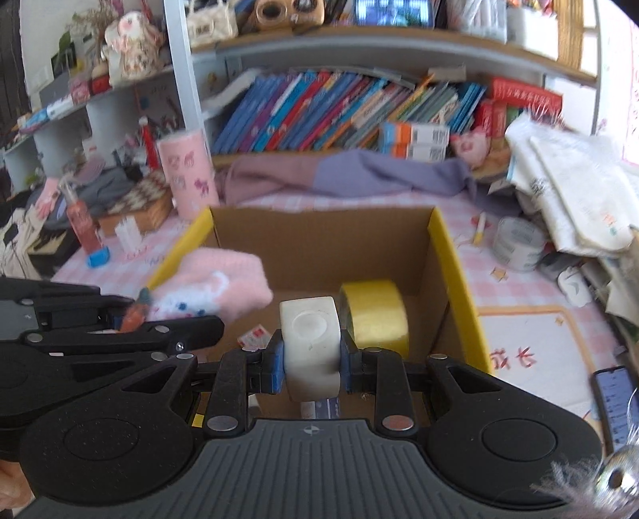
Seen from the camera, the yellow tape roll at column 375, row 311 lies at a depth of 22.0 centimeters.
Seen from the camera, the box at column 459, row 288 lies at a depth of 19.0 centimeters.
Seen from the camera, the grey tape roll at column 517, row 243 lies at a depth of 33.7 centimeters.
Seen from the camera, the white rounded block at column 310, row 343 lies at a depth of 12.4 centimeters.
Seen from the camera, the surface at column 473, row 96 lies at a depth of 51.4 centimeters.
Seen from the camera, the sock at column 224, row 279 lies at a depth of 17.0 centimeters.
